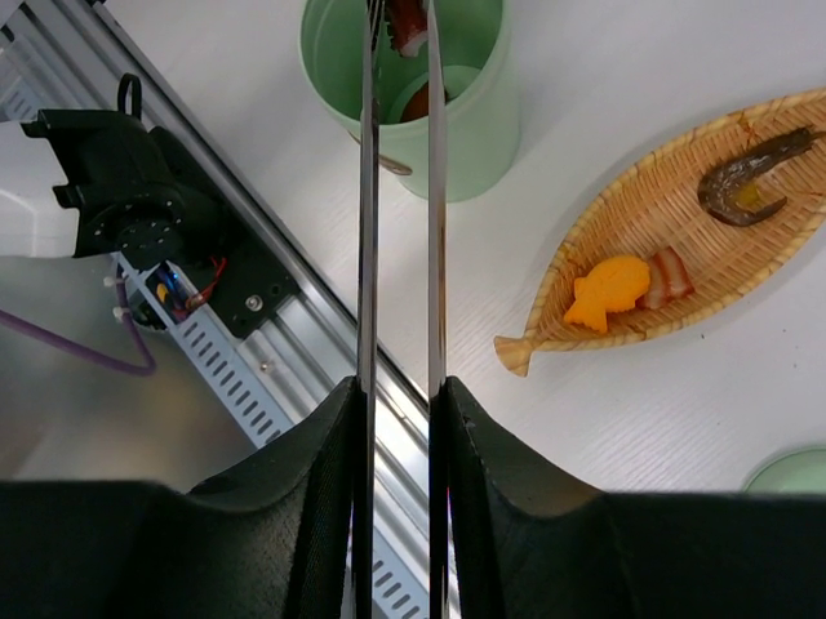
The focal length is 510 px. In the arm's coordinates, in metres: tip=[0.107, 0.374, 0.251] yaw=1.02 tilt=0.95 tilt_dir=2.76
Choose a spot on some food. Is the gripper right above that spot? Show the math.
Food: pixel (612, 289)
Spot straight below the gripper: (479, 357)
Gap right in the picture: about 0.090 m
Gap up in the picture: about 0.046 m
Picture right, in the arm's axes = (cos(yaw), sin(yaw)) = (cos(1.02), sin(1.02)) = (0.523, 0.852)
Picture up, in the arm's axes = (-sin(yaw), cos(yaw)) = (-0.852, 0.523)
Move = gap right * picture right + gap up * picture up = 0.090 * (0.523, 0.852) + 0.046 * (-0.852, 0.523) = (0.008, 0.101) m
Target = tip + move = (0.107, 0.374) + (0.008, 0.101) = (0.115, 0.475) m
Length of the move = sqrt(0.008^2 + 0.101^2) = 0.101 m
Lined up (within 0.02 m)? 0.101 >= 0.02, so no
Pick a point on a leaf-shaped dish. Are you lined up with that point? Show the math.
Leaf-shaped dish: pixel (649, 212)
Spot straight below the gripper: (479, 357)
Gap right in the picture: about 0.120 m
Gap up in the picture: about 0.102 m
Picture right, in the arm's axes = (cos(yaw), sin(yaw)) = (cos(1.02), sin(1.02)) = (0.523, 0.852)
Picture up, in the arm's axes = (-sin(yaw), cos(yaw)) = (-0.852, 0.523)
Move = gap right * picture right + gap up * picture up = 0.120 * (0.523, 0.852) + 0.102 * (-0.852, 0.523) = (-0.024, 0.156) m
Target = tip + move = (0.107, 0.374) + (-0.024, 0.156) = (0.083, 0.530) m
Length of the move = sqrt((-0.024)^2 + 0.156^2) = 0.158 m
Lined up (within 0.02 m)? 0.158 >= 0.02, so no
